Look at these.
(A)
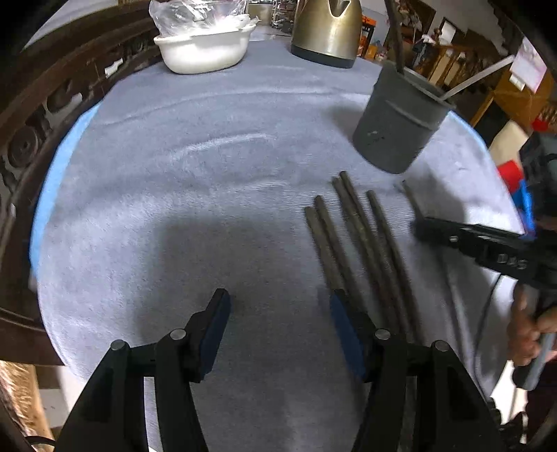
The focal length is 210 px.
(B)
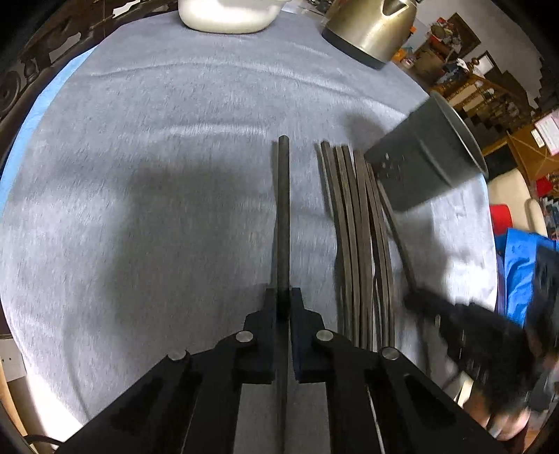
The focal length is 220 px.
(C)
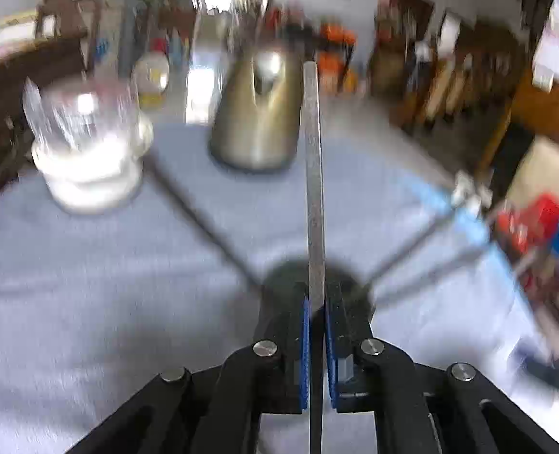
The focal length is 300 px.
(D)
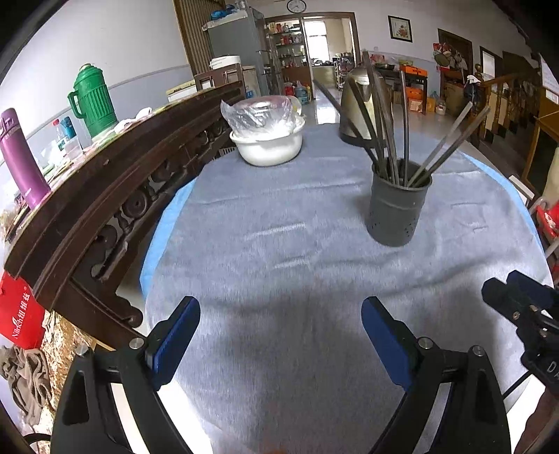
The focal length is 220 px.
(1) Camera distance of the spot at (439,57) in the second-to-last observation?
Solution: ~2341mm.
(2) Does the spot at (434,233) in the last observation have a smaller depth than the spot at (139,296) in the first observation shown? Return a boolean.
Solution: False
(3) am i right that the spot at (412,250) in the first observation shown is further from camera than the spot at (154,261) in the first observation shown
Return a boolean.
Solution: True
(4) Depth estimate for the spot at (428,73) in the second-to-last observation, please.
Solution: ~2519mm.
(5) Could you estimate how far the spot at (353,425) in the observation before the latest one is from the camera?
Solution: ~218mm.
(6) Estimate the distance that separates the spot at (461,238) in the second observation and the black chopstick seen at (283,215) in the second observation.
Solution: ~223mm.
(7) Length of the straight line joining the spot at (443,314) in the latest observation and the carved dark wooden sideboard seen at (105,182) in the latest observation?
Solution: ~555mm.
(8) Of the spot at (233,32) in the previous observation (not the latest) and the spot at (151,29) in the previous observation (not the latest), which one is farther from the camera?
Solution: The spot at (233,32) in the previous observation (not the latest).
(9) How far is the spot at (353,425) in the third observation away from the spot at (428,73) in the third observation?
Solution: ~3274mm.
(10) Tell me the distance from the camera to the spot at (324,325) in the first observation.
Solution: ~129mm.
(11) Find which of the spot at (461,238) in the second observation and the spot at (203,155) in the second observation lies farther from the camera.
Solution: The spot at (461,238) in the second observation.
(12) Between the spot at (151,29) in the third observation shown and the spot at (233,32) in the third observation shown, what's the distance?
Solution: ~1540mm.
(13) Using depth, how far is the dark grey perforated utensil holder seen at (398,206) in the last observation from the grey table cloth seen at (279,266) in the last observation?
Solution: ~171mm.
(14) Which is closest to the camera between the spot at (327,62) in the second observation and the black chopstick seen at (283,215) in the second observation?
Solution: The black chopstick seen at (283,215) in the second observation.
